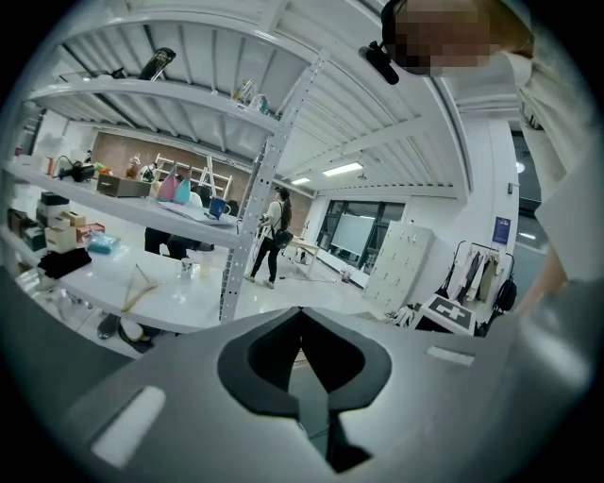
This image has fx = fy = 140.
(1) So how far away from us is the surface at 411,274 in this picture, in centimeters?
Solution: It's 224.6 cm away.
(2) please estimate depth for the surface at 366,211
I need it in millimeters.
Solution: 4236 mm from the camera.
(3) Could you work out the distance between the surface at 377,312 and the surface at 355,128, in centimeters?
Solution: Approximately 330.2 cm.
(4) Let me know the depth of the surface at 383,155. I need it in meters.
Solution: I'd say 2.267 m.
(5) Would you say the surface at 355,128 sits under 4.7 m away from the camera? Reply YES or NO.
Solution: YES.
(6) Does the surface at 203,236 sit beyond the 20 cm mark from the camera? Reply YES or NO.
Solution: YES.
